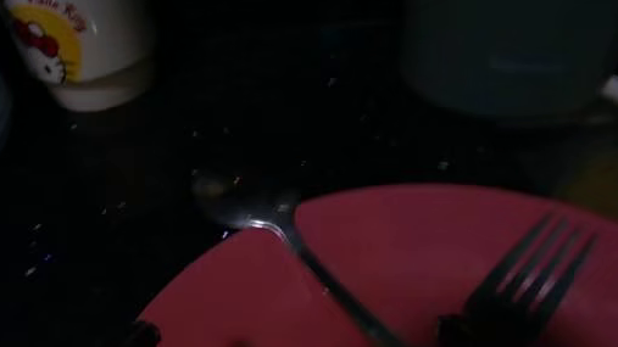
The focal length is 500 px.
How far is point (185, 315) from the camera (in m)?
0.165
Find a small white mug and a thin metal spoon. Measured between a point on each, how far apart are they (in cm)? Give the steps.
Small white mug: pixel (73, 23), depth ≈ 25.6 cm
Thin metal spoon: pixel (276, 228), depth ≈ 19.2 cm
Difference across the image ≈ 15.0 cm
Depth difference = 25.6 − 19.2 = 6.4 cm
Straight-line distance = √(difference across the image² + depth difference²) = √(15.0² + 6.4²) = 16.3 cm
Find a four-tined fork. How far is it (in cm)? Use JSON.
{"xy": [497, 308], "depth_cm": 16.5}
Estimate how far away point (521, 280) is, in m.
0.170
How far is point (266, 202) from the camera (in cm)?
21.7
